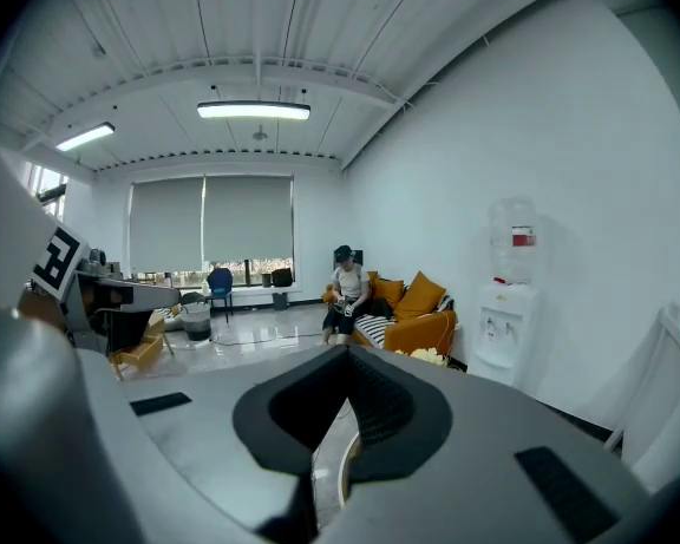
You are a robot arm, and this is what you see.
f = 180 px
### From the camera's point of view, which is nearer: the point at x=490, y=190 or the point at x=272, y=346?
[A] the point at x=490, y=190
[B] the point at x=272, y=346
[A]

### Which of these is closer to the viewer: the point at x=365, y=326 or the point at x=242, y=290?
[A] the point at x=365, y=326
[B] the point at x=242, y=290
[A]

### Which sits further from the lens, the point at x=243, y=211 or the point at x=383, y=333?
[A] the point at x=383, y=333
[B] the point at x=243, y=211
[B]

